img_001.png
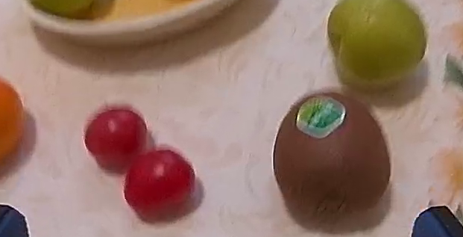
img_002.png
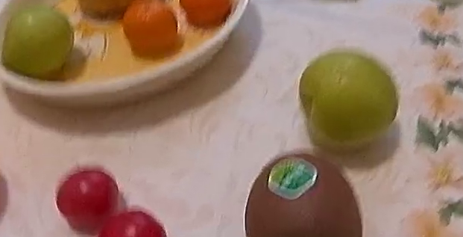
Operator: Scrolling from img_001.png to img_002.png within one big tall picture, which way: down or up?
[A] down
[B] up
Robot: B
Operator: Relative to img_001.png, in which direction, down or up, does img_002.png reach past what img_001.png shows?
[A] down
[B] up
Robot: B
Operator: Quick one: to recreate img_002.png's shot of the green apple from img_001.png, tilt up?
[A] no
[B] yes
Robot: B
